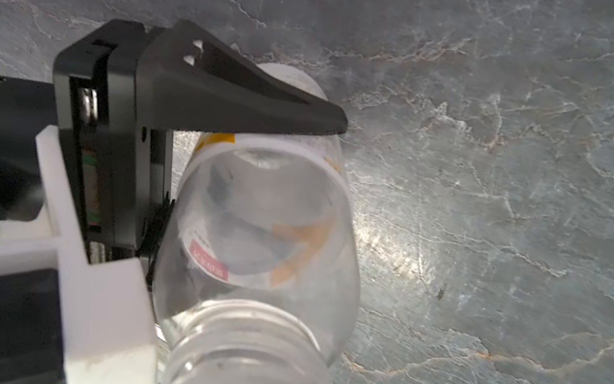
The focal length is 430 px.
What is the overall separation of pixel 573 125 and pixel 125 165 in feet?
0.73

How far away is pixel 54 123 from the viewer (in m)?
0.15

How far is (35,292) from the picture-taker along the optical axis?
0.09 meters

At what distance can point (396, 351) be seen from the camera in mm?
304

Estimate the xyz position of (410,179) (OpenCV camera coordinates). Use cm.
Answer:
(5.9, -0.7, 26.7)

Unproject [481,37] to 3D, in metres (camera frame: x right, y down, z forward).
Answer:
(0.086, -0.074, 0.239)

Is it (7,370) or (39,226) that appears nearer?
(7,370)

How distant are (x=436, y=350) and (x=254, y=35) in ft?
0.73

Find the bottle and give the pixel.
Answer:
(257, 241)

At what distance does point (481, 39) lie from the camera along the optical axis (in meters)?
0.24

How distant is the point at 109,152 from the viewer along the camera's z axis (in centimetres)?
13.5

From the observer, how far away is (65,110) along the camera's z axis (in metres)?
0.13

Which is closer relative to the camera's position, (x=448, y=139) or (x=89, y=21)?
(x=448, y=139)

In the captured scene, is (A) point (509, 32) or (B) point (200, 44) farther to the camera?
(A) point (509, 32)

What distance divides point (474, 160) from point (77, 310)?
22.4cm

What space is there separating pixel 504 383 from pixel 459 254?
0.09 m

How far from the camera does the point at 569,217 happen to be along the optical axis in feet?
0.84

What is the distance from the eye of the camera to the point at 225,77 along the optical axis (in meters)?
0.16
